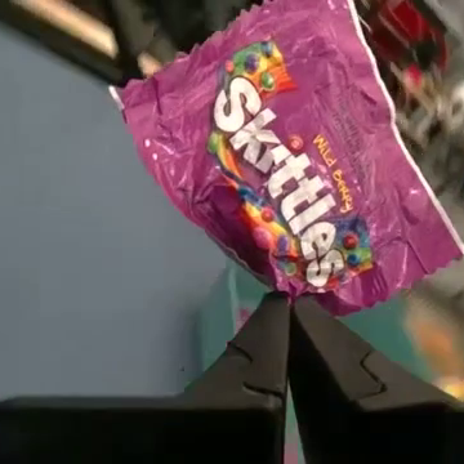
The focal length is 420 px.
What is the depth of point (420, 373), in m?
0.381
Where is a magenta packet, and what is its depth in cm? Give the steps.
Position in the image: (262, 121)
Edges: (224, 32), (352, 311)
Apparent size = sqrt((352 - 224)^2 + (311 - 32)^2) = 307 px
Real size ≈ 7.5 cm
Depth = focal length * real size / apparent size = 420 * 7.5 / 307 = 10.3 cm
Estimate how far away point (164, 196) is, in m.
0.508
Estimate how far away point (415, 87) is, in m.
3.907
